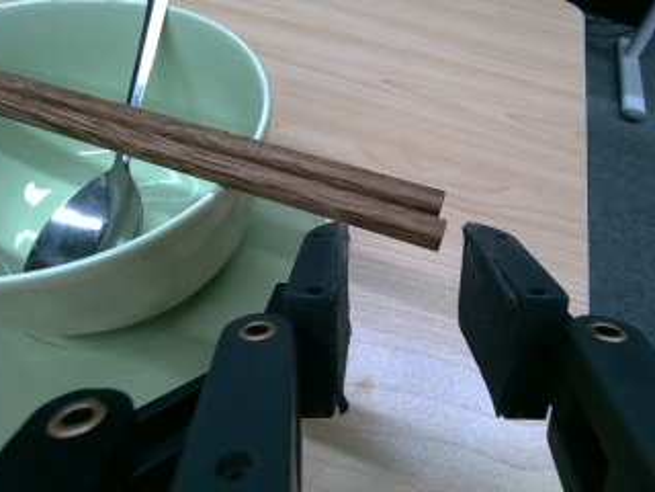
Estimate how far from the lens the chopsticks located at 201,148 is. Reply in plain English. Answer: Around 4.7 inches.
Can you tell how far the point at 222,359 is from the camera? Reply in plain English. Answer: Its depth is about 2.6 inches.
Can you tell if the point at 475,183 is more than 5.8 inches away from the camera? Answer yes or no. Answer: Yes
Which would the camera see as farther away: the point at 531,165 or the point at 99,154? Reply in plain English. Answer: It would be the point at 531,165.
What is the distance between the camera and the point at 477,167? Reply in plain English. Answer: The camera is 8.7 inches from the point at 477,167.
